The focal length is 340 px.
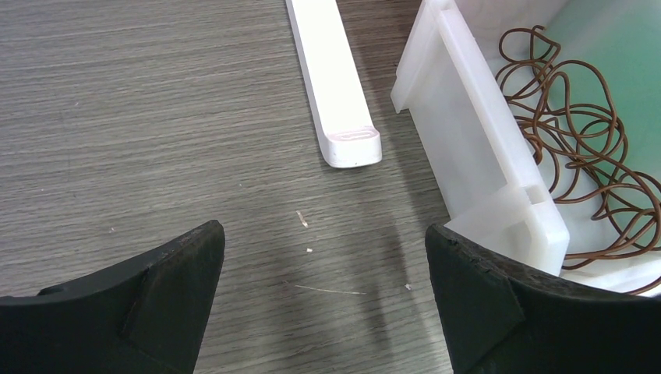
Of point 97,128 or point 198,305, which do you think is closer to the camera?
point 198,305

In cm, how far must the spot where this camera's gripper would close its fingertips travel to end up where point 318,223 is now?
3.8

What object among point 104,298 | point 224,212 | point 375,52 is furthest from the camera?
point 375,52

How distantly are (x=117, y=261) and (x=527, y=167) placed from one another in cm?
19.4

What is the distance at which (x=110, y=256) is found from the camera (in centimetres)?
17.4

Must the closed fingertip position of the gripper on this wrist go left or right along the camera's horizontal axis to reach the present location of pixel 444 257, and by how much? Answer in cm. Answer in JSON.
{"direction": "right", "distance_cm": 4.5}

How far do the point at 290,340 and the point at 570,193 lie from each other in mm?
182

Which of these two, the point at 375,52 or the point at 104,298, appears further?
the point at 375,52

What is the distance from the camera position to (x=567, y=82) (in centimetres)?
19.6

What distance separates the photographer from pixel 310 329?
16.8cm

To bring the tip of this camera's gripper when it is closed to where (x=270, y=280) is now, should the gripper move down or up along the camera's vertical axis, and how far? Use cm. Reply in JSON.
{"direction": "down", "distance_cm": 3.0}

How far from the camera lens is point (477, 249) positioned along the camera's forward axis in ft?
0.358

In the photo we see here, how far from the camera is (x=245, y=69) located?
22.1cm

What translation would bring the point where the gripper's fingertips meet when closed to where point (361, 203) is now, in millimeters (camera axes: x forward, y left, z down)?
(43, -20, -9)

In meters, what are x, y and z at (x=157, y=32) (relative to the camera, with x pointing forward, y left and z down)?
(0.227, 0.117, -0.107)

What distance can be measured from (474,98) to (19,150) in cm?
24.2

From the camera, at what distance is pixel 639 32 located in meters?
0.167

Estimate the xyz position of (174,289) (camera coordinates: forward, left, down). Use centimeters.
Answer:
(10.1, 4.7, 3.0)

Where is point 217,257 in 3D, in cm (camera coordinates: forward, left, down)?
(13.8, 4.6, 2.8)

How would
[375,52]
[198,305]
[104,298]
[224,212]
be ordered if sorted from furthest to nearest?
[375,52], [224,212], [198,305], [104,298]

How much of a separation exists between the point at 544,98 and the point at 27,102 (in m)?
0.322

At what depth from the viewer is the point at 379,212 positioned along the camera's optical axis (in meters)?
0.192

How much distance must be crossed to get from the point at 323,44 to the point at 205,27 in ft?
0.290

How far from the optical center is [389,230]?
18.8 centimetres

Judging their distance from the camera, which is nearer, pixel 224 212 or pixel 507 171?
pixel 507 171

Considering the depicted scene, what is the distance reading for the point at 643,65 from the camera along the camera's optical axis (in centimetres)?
16.8

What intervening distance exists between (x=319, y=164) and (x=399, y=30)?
12.1cm
